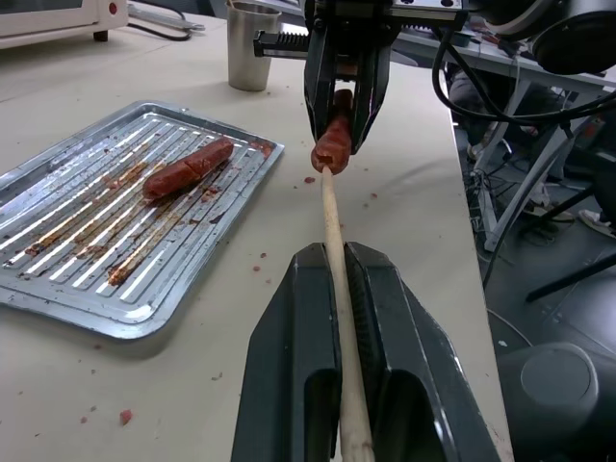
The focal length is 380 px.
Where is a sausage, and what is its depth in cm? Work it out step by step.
Position in the image: (187, 170)
Edge pixels: (182, 158), (195, 182)
Size in pixels = sqrt((195 - 182)^2 + (182 - 158)^2) = 27 px
True size ≈ 1.9 cm
Distance from the camera = focal length * true size / size in pixels = 380 * 1.9 / 27 = 26.7 cm
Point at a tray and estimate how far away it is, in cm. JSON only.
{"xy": [101, 259], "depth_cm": 20.6}
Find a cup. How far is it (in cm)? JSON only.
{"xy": [248, 71], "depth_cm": 45.8}
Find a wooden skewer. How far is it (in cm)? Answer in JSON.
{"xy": [356, 437], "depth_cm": 6.1}
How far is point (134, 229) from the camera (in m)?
0.23
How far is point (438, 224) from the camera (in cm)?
28.8
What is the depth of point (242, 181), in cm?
29.0
